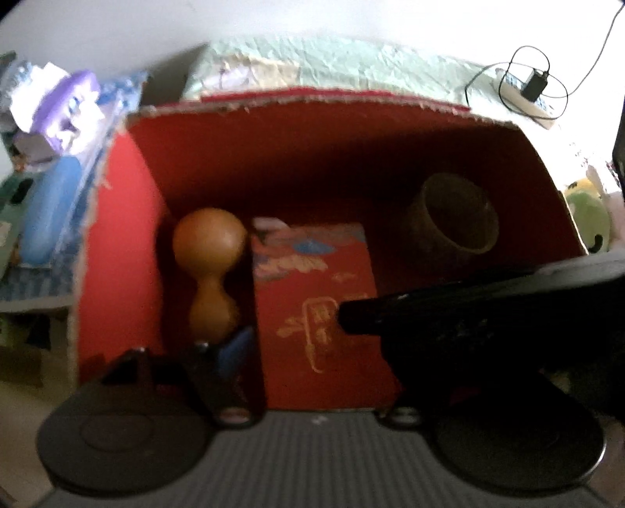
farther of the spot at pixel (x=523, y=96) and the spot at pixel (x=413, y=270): The spot at pixel (x=523, y=96).
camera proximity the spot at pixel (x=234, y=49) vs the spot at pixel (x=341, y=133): The spot at pixel (x=341, y=133).
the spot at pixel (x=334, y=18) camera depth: 15.8 inches.
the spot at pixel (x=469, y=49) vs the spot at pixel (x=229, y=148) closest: The spot at pixel (x=229, y=148).
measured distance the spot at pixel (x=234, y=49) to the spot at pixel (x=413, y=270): 17.6 inches.
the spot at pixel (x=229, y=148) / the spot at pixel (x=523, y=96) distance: 23.7 inches.
